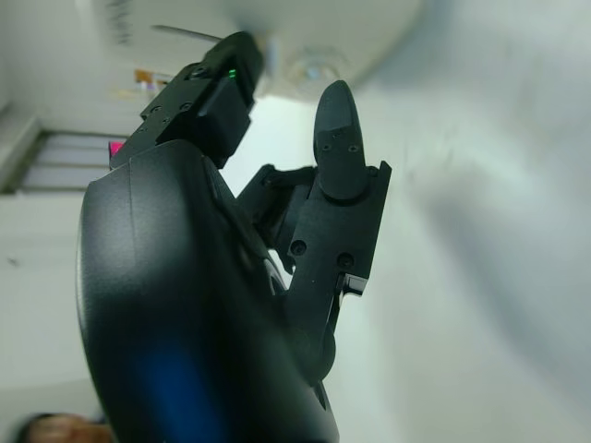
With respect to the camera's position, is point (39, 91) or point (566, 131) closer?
point (566, 131)

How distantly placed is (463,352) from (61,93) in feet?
11.950

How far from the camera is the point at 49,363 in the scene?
144.6cm

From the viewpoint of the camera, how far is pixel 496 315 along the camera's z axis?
12.8 cm

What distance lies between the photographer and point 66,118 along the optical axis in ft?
9.214

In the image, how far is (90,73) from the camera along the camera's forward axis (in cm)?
257.8

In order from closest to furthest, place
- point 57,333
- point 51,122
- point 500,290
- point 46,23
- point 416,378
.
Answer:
point 500,290, point 416,378, point 57,333, point 46,23, point 51,122

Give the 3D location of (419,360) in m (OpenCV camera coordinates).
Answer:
(0.078, 0.087, 0.162)

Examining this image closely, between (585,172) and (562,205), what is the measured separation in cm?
1.4

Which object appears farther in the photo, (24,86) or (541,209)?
(24,86)

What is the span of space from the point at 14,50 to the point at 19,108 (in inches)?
22.52

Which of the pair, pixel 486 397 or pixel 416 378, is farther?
pixel 416 378

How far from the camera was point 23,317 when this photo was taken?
1559 millimetres

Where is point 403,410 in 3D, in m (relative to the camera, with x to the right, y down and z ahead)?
(0.073, 0.124, 0.173)

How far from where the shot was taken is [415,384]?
6.50 inches

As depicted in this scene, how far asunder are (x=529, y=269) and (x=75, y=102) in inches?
142.43

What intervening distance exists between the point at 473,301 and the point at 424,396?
0.069m

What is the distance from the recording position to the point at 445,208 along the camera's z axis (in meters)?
0.144

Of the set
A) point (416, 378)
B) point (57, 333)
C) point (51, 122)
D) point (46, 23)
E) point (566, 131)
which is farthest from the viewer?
point (51, 122)

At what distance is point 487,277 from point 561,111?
0.076 meters

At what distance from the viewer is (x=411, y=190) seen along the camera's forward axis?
0.159 meters

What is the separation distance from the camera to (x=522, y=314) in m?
0.120

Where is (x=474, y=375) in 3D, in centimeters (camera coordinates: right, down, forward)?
(9.4, 8.1, 13.7)
